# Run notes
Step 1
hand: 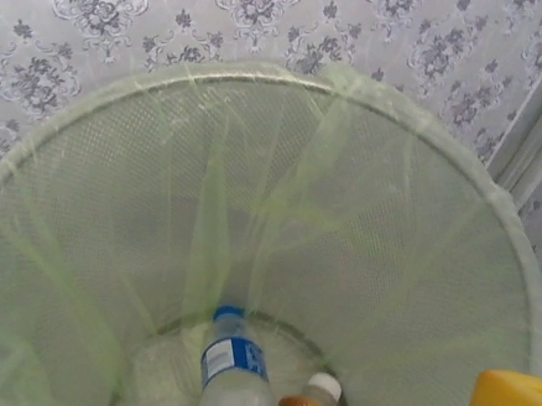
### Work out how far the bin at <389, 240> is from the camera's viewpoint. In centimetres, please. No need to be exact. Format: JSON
{"answer_cm": 32}

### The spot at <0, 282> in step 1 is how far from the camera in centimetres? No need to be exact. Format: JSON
{"answer_cm": 22}

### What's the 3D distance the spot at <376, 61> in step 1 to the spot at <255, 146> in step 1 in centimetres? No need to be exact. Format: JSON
{"answer_cm": 17}

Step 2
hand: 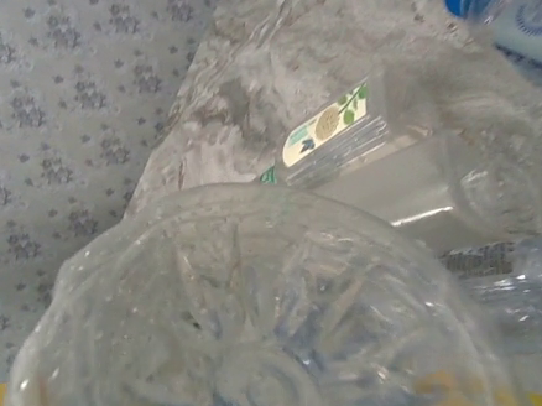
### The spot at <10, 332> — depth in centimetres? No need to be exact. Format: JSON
{"answer_cm": 66}

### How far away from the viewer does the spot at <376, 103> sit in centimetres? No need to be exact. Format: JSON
{"answer_cm": 29}

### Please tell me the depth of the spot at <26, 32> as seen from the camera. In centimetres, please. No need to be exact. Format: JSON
{"answer_cm": 59}

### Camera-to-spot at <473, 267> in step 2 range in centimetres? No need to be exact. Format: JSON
{"answer_cm": 23}

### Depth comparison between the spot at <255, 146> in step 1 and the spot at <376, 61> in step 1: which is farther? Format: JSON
{"answer": "spot at <376, 61> in step 1"}

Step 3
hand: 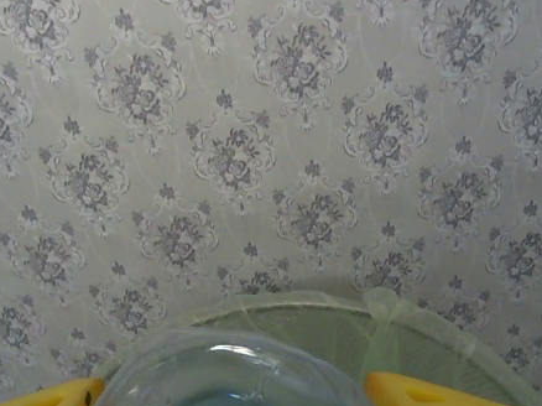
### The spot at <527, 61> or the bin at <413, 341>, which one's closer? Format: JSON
{"answer": "bin at <413, 341>"}

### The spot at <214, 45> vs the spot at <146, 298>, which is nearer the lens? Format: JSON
{"answer": "spot at <214, 45>"}

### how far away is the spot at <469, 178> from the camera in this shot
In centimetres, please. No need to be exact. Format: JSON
{"answer_cm": 40}

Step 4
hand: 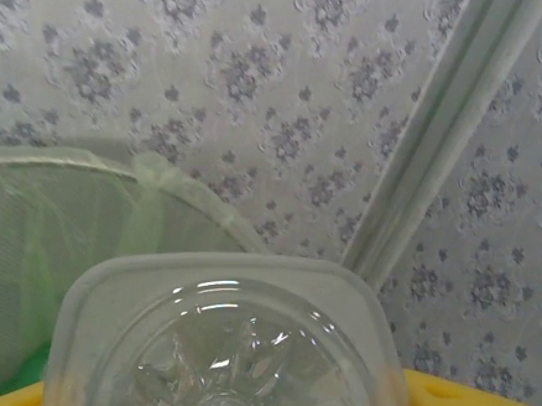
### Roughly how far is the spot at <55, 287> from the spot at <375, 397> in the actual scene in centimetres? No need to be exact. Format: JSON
{"answer_cm": 31}

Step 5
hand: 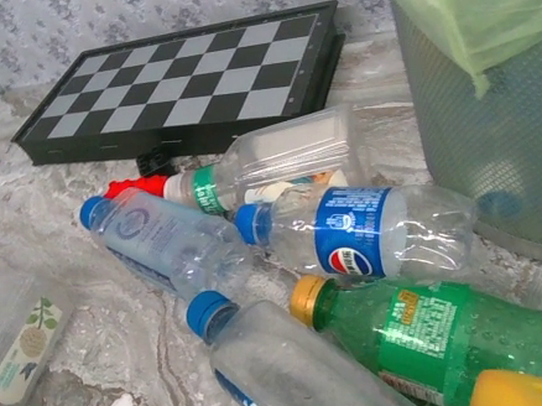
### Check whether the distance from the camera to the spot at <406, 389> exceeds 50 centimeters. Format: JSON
{"answer": false}

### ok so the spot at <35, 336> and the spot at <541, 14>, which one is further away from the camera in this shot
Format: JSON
{"answer": "spot at <35, 336>"}

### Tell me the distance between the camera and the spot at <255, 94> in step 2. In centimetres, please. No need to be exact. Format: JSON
{"answer_cm": 52}

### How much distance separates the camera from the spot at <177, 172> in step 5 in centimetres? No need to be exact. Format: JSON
{"answer_cm": 47}

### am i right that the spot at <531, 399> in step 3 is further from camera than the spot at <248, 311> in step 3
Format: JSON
{"answer": false}

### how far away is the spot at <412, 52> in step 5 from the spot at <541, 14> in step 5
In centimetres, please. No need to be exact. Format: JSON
{"answer_cm": 9}

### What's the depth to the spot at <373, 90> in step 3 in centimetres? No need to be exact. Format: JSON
{"answer_cm": 36}

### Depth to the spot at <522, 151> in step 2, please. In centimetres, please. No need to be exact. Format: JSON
{"answer_cm": 28}

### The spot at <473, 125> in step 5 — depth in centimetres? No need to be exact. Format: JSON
{"answer_cm": 25}

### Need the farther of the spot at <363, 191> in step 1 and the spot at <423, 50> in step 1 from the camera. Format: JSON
{"answer": "spot at <423, 50> in step 1"}

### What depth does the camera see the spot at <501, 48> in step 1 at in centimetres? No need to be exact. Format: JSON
{"answer_cm": 46}

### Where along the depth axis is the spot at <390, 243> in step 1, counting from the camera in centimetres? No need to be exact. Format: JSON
{"answer_cm": 32}

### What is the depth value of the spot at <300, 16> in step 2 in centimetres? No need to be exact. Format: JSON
{"answer_cm": 51}

